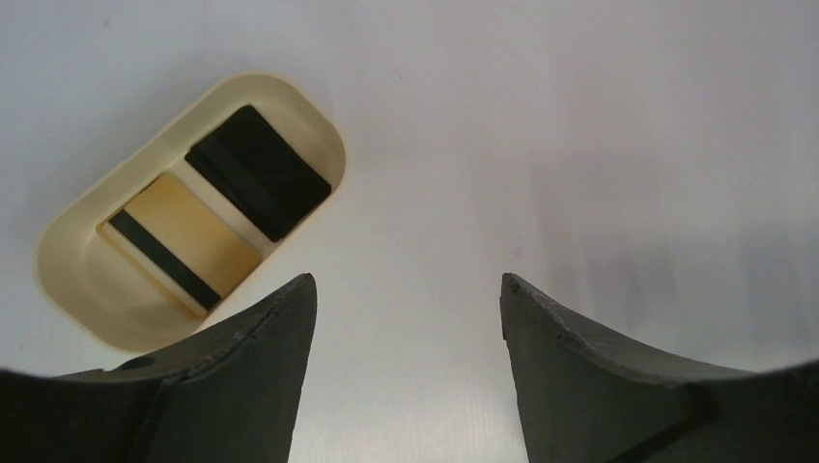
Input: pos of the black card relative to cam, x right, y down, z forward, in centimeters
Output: (-11.0, -4.4, 29.9)
